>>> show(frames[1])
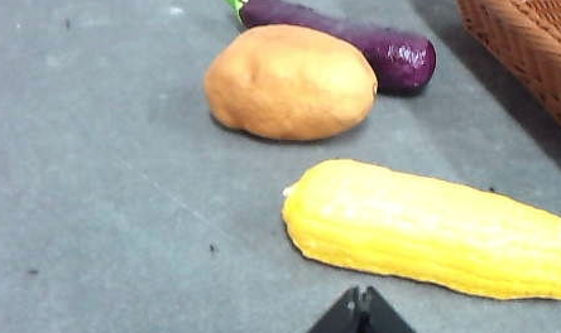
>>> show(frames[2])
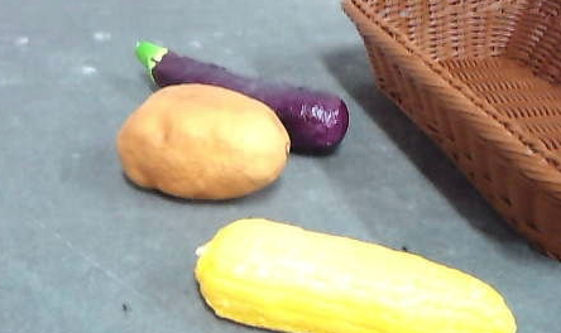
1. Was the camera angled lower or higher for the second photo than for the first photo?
higher
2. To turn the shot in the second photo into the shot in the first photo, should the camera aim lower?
yes
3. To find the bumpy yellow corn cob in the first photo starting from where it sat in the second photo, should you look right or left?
right
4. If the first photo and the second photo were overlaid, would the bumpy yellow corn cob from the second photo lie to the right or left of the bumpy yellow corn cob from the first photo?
left
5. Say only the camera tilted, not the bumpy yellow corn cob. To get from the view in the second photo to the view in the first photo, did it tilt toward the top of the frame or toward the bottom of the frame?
toward the bottom of the frame
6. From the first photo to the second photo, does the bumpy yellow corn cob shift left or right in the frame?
left
